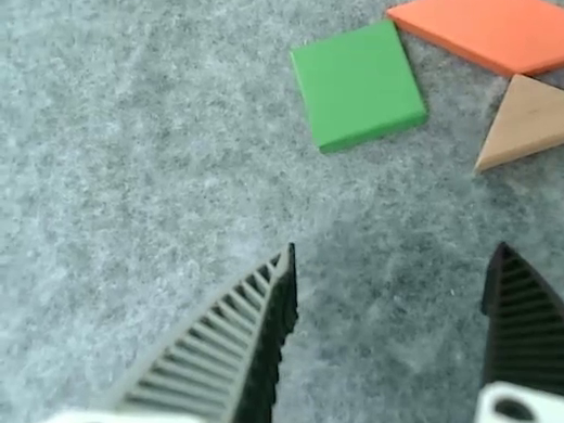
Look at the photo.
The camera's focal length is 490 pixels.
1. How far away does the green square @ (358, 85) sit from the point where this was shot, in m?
Around 0.143 m.
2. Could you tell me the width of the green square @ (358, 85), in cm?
Around 3.3 cm.
